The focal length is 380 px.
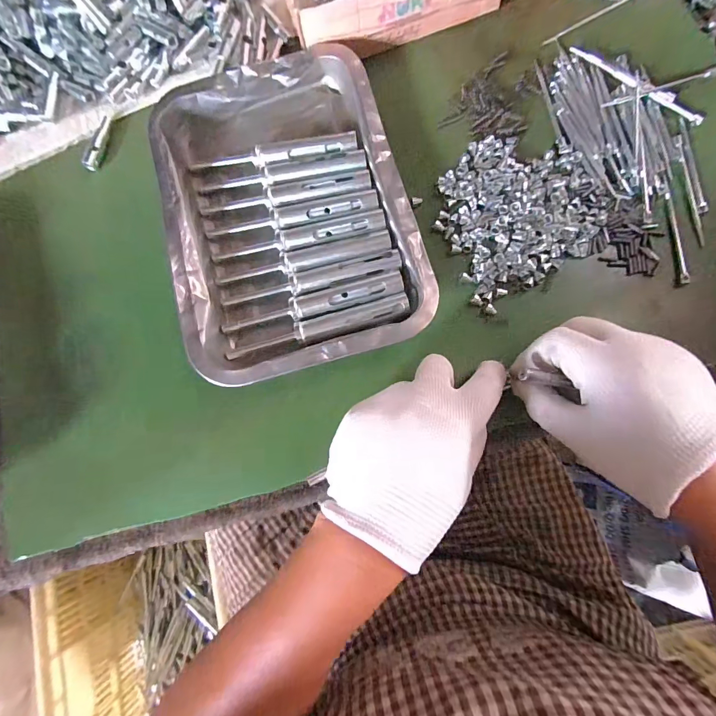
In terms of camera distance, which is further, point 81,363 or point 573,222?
point 81,363

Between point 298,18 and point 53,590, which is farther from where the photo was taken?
point 53,590

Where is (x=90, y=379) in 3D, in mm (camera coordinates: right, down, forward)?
(-262, 21, 371)

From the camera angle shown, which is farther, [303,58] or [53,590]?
[53,590]

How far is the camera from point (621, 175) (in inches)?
11.63

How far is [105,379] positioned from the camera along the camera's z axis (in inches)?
15.07

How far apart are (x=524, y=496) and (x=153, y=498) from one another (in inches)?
15.44

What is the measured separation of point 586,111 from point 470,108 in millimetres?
91

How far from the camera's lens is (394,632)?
0.314 metres

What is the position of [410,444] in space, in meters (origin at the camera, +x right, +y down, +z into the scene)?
(0.028, 0.047, 0.205)

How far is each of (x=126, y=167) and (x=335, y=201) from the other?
22.9 centimetres

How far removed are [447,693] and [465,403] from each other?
0.491ft

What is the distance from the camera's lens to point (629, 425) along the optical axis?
7.83 inches

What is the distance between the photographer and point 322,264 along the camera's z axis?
0.295 metres

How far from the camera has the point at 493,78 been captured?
322mm

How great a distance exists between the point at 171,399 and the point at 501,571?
0.383 metres

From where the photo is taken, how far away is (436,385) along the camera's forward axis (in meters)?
0.233

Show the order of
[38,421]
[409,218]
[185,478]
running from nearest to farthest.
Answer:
[409,218]
[38,421]
[185,478]

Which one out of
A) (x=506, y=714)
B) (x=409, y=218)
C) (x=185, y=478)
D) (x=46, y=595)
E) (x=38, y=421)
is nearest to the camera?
(x=506, y=714)

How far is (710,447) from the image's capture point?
18.4 cm

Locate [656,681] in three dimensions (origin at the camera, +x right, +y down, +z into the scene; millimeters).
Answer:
(155, 168, 197)

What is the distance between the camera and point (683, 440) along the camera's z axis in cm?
18.6

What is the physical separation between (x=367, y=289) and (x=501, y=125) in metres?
0.178
